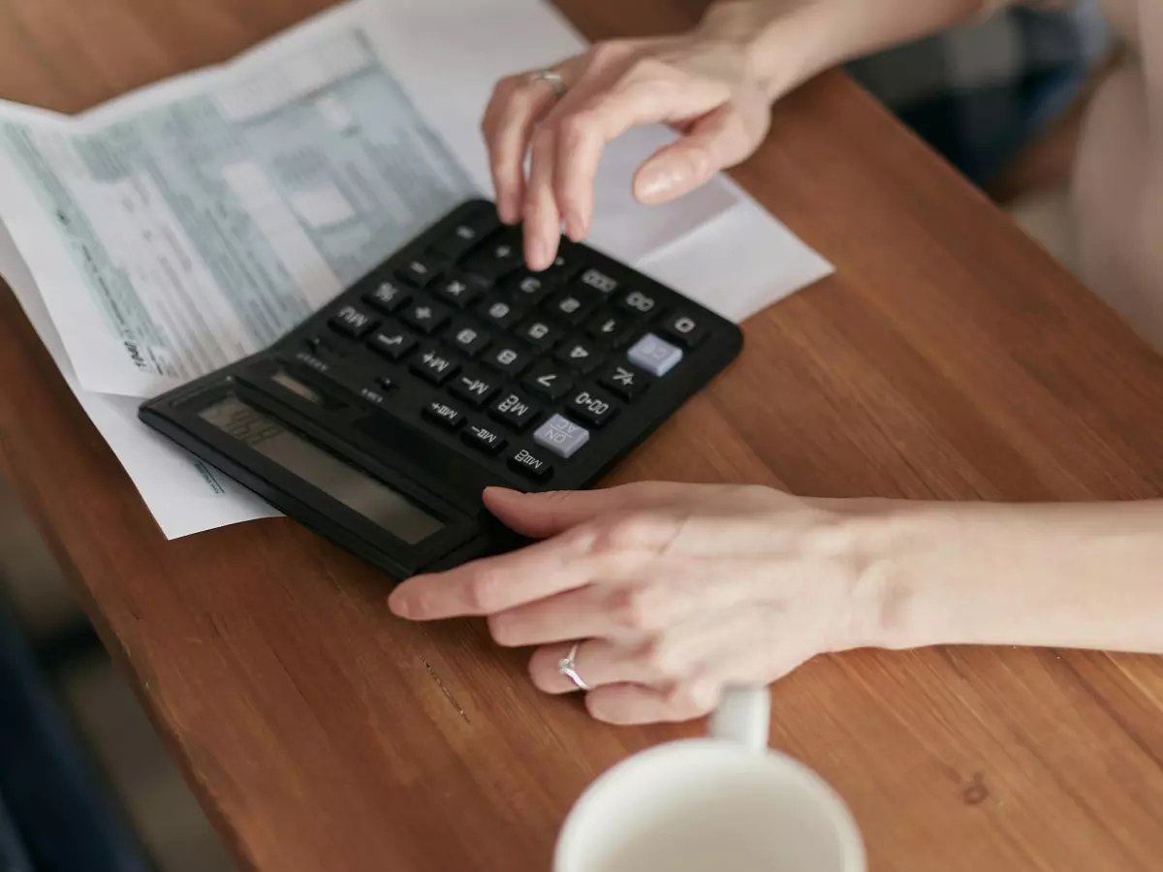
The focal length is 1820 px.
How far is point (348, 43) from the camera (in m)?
0.87
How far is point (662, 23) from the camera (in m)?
0.88
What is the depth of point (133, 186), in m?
0.79
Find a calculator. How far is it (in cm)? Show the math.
Pixel: (452, 390)
Edge pixels: (191, 451), (735, 326)
Size in pixels = sqrt((735 - 191)**2 + (451 - 326)**2) = 558 px
Physical size ~ 21.1 cm
Depth = focal length * physical size / size in pixels = 1820 * 21.1 / 558 = 68.8 cm
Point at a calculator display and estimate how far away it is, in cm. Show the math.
Pixel: (321, 471)
Edge pixels: (209, 406), (430, 534)
Size in pixels = sqrt((430 - 209)**2 + (534 - 406)**2) = 255 px
Physical size ~ 9.2 cm
Depth = focal length * physical size / size in pixels = 1820 * 9.2 / 255 = 65.7 cm
